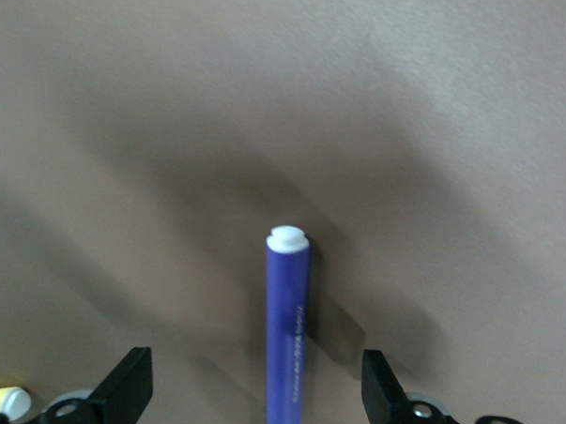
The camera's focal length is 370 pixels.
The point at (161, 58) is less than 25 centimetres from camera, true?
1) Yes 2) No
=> 1) Yes
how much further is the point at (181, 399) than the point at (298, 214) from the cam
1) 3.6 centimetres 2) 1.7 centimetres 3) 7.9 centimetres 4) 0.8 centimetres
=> 1) 3.6 centimetres
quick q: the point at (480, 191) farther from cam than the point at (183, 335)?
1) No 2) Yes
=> 1) No
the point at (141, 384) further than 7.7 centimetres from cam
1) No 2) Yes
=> 2) Yes
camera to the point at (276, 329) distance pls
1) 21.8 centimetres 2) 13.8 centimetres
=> 2) 13.8 centimetres
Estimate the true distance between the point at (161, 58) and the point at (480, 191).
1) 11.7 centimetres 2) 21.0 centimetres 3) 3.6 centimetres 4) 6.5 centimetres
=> 1) 11.7 centimetres
